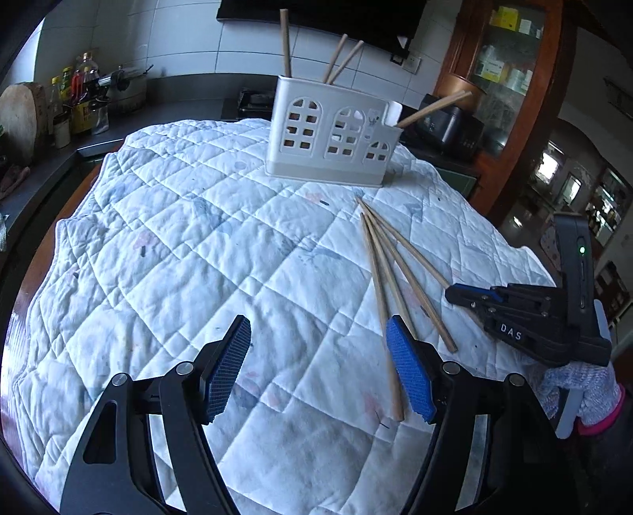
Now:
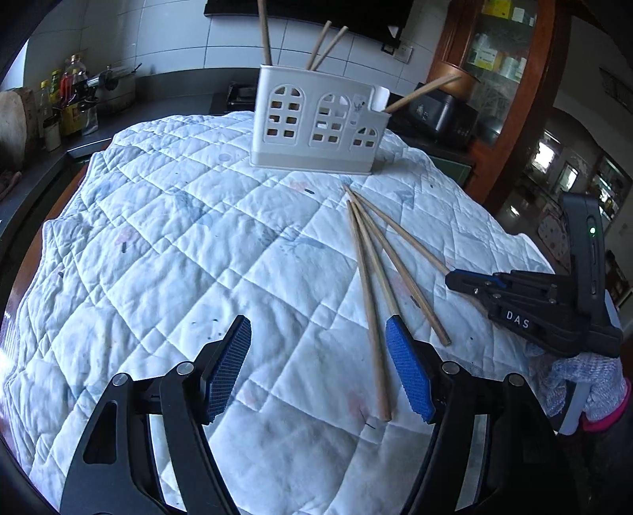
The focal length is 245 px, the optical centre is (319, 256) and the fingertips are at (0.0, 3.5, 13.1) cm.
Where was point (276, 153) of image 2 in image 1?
[291, 164]
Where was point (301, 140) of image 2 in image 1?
[317, 151]
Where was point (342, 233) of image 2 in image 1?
[356, 245]
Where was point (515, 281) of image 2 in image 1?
[511, 294]
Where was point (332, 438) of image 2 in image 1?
[350, 437]
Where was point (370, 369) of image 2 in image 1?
[385, 374]
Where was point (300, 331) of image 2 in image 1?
[320, 338]
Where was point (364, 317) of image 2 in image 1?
[379, 325]
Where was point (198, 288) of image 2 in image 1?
[220, 295]
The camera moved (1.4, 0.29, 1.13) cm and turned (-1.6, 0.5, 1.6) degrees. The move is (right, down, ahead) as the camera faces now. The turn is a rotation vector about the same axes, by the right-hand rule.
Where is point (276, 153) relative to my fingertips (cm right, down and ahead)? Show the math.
Match in image 1: (291, 164)
Lens distortion: too large to triangulate
Estimated depth ~ 30.9 cm
Right of the camera ~ -5.9 cm
Down from the camera ~ -13.9 cm
Offset = (right, down, depth) - fingertips = (-5.9, -13.9, 30.9) - (0.0, 3.5, 13.1) = (-5.9, -17.4, 17.8) cm
If I closed now, would that point be between the fingertips? no
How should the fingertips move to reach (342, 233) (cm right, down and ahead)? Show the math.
Match in image 1: (356, 245)
Lens distortion: too large to triangulate
Estimated depth ~ 25.0 cm
Right of the camera = (x - centre x) * depth / focal length = (342 - 319) * 25.0 / 245 = 2.3 cm
Down from the camera = (y - centre y) * depth / focal length = (233 - 256) * 25.0 / 245 = -2.3 cm
Offset = (right, down, depth) - fingertips = (2.3, -2.3, 25.0) - (0.0, 3.5, 13.1) = (2.3, -5.8, 11.9) cm
If I closed now, would that point be between the fingertips? no
